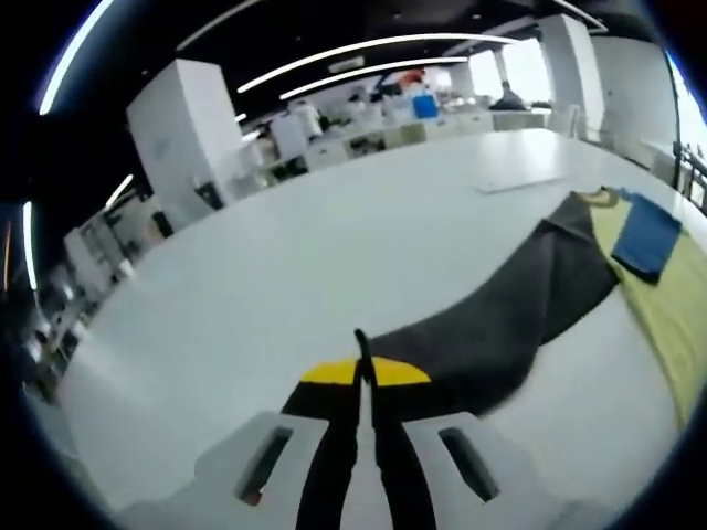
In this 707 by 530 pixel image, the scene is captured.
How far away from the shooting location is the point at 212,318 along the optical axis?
28.9 cm

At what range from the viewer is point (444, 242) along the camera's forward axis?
0.938 feet

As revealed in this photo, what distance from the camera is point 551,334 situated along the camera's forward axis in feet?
0.458

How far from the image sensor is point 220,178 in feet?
6.544

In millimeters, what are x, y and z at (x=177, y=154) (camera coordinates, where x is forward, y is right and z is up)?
(1706, -1954, 1116)

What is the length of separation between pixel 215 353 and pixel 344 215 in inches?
12.65

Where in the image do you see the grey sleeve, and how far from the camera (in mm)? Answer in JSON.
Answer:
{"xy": [496, 326], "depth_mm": 161}

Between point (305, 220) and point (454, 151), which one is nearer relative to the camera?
point (305, 220)

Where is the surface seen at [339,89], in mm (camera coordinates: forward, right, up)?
(5217, -634, 4672)

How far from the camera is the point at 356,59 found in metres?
4.467

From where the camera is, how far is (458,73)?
14.048 feet

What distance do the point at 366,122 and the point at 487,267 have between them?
2.126 meters

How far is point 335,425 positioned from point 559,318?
19.9cm

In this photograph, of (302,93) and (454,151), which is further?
(302,93)

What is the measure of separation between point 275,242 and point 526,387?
443 mm

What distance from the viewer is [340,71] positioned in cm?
488.4

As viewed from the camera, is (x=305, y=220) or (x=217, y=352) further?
(x=305, y=220)

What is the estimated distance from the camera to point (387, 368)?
0.309 ft
